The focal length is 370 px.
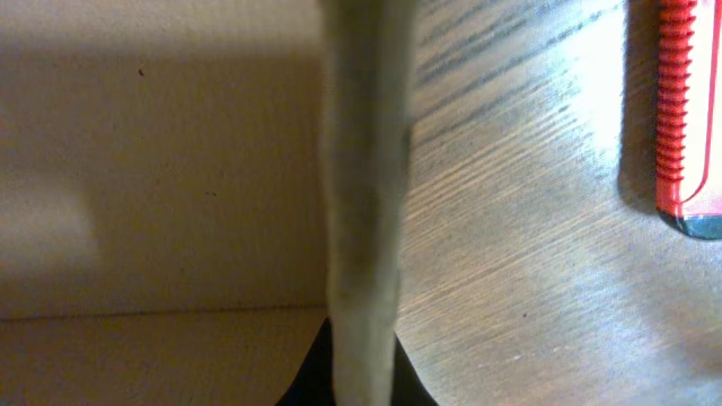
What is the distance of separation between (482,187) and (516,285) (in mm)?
55

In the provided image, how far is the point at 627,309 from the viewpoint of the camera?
0.175m

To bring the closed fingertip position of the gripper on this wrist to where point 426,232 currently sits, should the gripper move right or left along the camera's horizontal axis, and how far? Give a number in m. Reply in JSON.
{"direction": "right", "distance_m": 0.027}

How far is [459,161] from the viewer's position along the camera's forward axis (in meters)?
0.132

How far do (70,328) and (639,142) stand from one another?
0.770 ft

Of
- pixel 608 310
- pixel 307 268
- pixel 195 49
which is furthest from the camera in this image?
pixel 608 310

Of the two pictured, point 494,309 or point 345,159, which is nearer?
point 345,159

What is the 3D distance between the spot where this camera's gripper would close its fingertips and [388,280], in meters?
0.062

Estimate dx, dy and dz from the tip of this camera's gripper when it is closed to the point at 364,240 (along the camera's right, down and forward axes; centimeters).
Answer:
(0.2, -1.9, 5.1)

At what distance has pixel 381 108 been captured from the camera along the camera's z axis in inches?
4.73

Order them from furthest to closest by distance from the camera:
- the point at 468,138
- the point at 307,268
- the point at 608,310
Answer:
the point at 608,310, the point at 307,268, the point at 468,138

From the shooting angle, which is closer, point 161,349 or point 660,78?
point 660,78

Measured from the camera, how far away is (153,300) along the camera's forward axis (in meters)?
0.151

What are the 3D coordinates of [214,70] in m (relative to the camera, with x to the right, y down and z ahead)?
(-0.045, -0.041, 0.110)

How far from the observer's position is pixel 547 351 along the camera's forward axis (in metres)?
0.186

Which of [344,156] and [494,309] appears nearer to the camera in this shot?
[344,156]

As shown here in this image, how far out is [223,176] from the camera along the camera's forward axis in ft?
0.420

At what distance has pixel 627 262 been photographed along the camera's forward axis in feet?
0.526

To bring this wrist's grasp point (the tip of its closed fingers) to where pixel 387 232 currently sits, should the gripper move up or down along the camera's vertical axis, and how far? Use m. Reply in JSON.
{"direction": "up", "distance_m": 0.022}

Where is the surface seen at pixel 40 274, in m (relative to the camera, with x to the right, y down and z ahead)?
(-0.126, 0.028, 0.142)

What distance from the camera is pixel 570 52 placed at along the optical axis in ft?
0.379

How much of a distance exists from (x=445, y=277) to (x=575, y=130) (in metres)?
0.076

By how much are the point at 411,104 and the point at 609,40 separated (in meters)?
0.065

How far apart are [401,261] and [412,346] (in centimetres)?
5.3

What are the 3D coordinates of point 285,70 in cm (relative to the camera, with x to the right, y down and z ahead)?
(-2.3, -4.1, 11.2)

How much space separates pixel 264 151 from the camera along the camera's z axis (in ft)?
0.409

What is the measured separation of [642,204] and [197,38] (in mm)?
173
